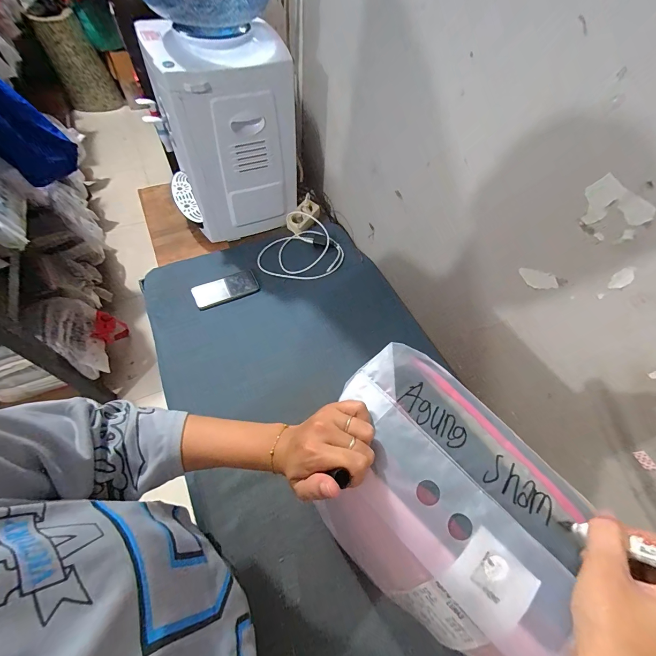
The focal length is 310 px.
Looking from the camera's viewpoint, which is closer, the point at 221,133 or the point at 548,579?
the point at 548,579

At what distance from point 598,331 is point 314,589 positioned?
0.56 m

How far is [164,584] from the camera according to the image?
0.24 m

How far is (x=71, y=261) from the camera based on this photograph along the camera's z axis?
56.29 inches

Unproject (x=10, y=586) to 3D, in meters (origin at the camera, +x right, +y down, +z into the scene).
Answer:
(-0.175, 0.143, 0.171)

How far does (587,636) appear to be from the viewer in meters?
0.19

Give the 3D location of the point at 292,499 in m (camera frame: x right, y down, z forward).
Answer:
(-0.064, 0.315, 0.570)

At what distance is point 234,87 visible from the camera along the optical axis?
2.177 feet

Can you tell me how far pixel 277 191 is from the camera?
0.90 m

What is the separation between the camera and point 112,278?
1.63 m

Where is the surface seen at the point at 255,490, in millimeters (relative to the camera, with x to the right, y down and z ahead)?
(-133, 298, 570)

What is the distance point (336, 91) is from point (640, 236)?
0.76m

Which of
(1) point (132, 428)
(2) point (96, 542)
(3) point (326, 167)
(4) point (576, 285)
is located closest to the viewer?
(2) point (96, 542)

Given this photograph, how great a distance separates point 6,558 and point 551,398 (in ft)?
2.09

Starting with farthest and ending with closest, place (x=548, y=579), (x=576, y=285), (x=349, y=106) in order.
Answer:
(x=349, y=106)
(x=576, y=285)
(x=548, y=579)

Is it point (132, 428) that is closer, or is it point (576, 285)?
point (132, 428)

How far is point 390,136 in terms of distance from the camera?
2.479 feet

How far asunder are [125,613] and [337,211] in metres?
1.01

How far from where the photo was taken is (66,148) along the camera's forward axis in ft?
3.41

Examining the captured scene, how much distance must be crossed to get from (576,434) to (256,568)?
0.56m

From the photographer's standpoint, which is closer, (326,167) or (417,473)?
(417,473)

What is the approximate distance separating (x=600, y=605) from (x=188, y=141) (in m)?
1.06

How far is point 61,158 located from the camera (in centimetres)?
105.7
